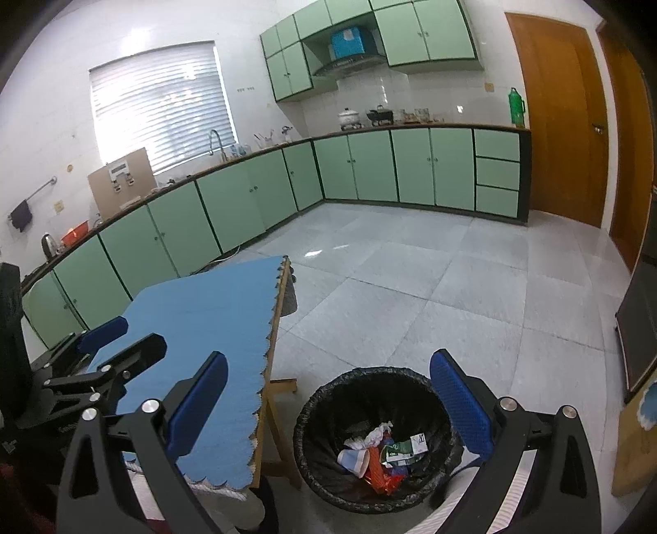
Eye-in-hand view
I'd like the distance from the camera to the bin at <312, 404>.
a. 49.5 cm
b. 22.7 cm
a
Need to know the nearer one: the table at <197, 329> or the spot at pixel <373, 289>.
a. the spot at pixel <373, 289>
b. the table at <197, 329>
b
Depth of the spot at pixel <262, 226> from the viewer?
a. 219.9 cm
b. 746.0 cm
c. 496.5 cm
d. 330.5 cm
a
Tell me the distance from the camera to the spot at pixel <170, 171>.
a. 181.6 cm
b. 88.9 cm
a
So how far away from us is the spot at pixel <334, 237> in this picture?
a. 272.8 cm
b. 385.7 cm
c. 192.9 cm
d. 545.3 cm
c
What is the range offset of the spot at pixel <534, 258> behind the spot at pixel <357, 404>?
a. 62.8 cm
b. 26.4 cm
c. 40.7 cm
a
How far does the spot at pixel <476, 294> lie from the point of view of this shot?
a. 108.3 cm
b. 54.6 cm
a
